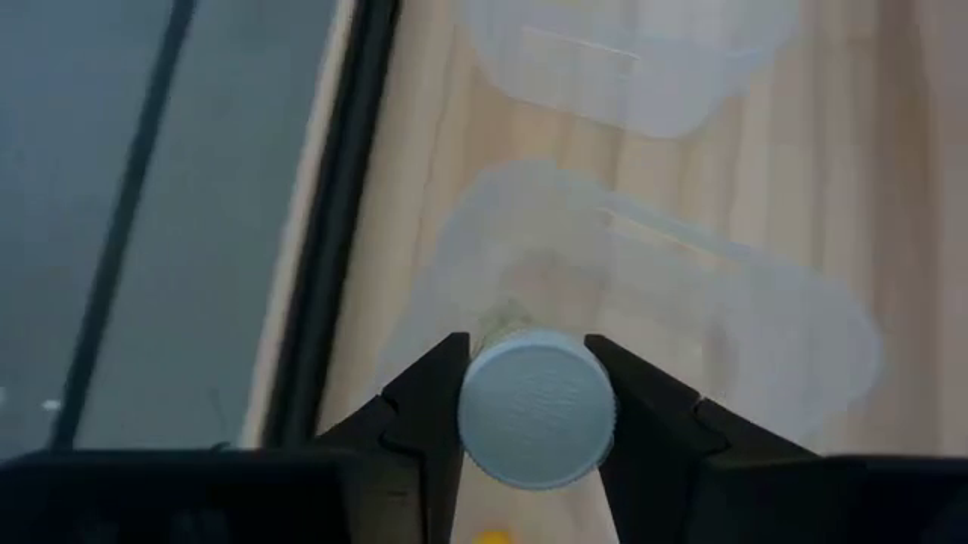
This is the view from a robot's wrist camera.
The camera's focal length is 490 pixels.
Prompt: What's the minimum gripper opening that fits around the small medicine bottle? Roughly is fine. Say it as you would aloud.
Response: Twenty-six millimetres.

